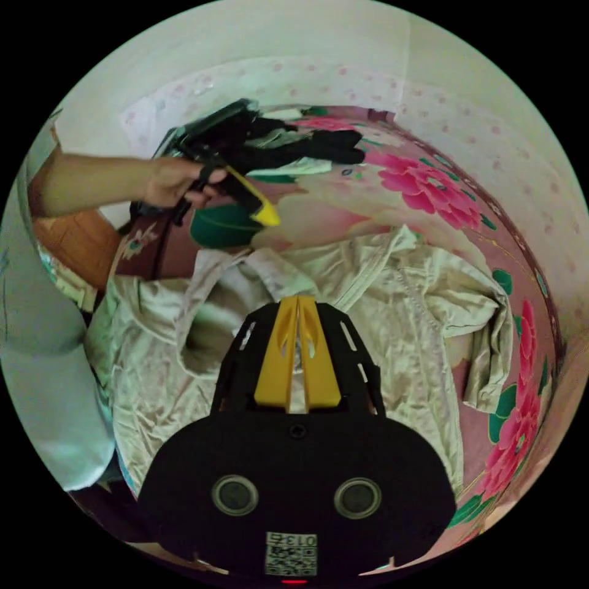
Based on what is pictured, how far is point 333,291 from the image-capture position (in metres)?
0.265

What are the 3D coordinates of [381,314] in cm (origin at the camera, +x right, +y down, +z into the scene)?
(13.9, 2.1, 26.0)

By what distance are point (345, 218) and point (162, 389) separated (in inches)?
19.35

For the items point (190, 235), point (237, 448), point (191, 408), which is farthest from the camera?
point (190, 235)

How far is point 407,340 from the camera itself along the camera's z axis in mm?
238

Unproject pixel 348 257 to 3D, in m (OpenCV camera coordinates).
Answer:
(0.094, -0.078, 0.292)

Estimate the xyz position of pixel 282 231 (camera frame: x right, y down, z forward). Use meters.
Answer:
(-0.028, -0.143, 0.337)

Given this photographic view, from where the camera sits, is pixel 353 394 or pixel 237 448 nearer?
pixel 237 448

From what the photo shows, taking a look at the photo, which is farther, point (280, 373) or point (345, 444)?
point (280, 373)

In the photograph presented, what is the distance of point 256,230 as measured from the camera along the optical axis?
1.114ft

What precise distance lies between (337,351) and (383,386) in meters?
0.206

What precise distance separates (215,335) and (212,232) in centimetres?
23.8

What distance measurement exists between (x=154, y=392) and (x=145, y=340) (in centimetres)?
9.6

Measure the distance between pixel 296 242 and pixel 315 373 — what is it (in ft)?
0.971

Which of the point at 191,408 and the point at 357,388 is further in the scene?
the point at 191,408

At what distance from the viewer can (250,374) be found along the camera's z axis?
6.8cm

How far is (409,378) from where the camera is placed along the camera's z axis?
0.707 ft

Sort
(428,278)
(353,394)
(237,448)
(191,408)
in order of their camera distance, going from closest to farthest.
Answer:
1. (237,448)
2. (353,394)
3. (191,408)
4. (428,278)

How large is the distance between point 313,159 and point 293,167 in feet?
0.266

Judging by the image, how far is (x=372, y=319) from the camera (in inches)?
10.16

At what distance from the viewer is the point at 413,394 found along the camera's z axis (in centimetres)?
20.5

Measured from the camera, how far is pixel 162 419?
192mm

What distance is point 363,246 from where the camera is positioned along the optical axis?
0.896 ft
